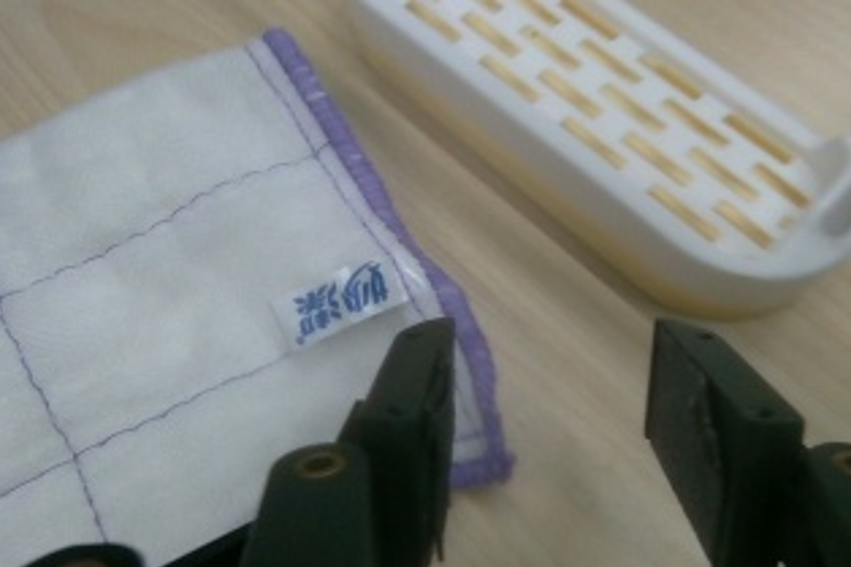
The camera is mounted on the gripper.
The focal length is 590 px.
1. If the image were rotated by four quarter turns, would the cloth at (185, 204) sit on the right or left?
left
2. If you pull the cloth at (185, 204) toward the centre of the photo, on which side of it are you, left or right?
right
